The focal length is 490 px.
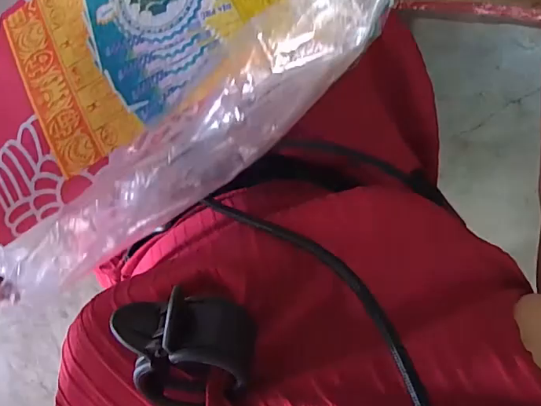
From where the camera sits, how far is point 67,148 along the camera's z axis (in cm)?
30.6

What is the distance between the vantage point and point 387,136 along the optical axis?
42.5 cm

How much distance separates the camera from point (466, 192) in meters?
0.806

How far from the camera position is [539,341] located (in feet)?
0.601

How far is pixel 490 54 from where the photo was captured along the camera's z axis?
2.223 feet

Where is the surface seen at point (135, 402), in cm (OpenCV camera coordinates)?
(-6.5, 8.9, 20.2)

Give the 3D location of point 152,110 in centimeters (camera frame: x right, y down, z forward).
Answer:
(-7.8, -5.7, 30.4)

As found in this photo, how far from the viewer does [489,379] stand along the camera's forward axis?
0.537ft

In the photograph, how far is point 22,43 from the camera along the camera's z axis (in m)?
0.296

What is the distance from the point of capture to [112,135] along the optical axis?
0.307m

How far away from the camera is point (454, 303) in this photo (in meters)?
0.193
